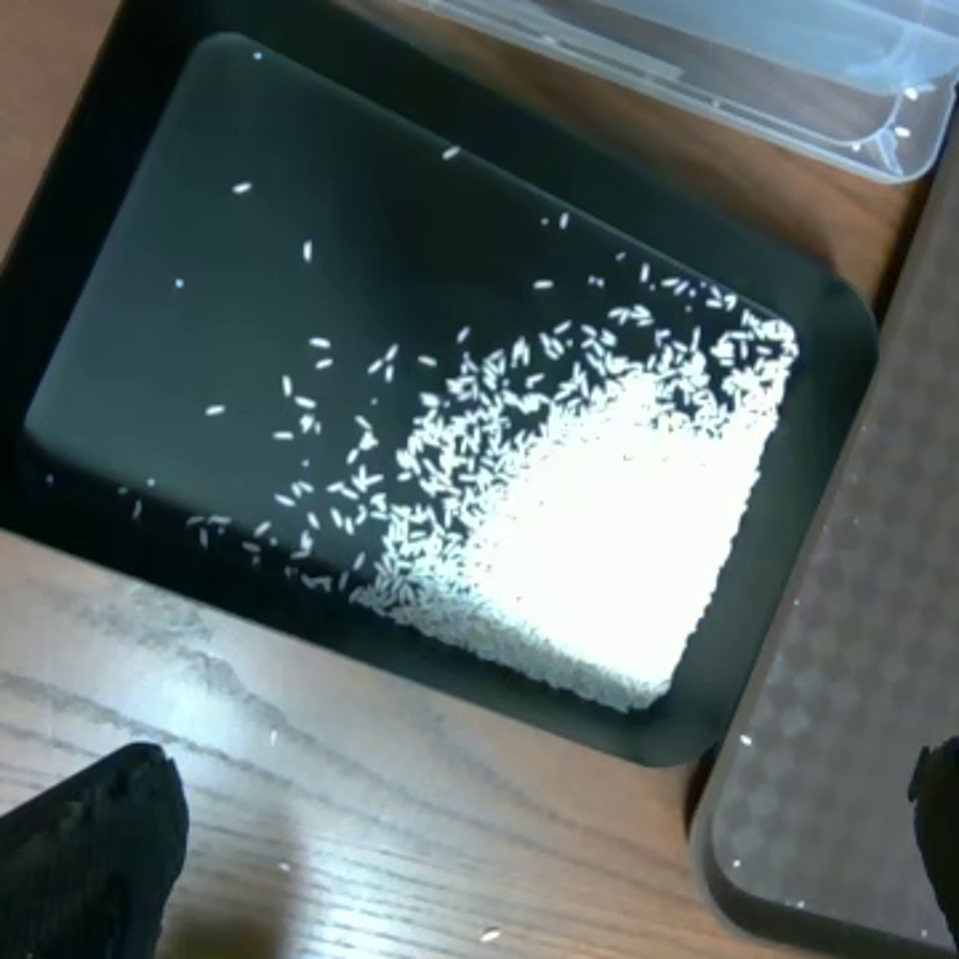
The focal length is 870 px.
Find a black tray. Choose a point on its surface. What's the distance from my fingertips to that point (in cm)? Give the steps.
Where the fingertips would meet: pixel (536, 787), depth ~ 9.5 cm
Black tray: pixel (38, 483), depth ~ 29.2 cm
Ahead = object depth - fingertip depth = 29.2 - 9.5 = 19.7 cm
Right of the fingertips ~ -17.1 cm
Down from the fingertips ~ -3.3 cm
Distance = sqrt(ahead**2 + right**2 + down**2) = sqrt(19.7**2 + (-17.1)**2 + (-3.3)**2) = 26.3 cm
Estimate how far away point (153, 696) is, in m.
0.30
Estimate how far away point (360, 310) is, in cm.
31.1
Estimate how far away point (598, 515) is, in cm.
33.5
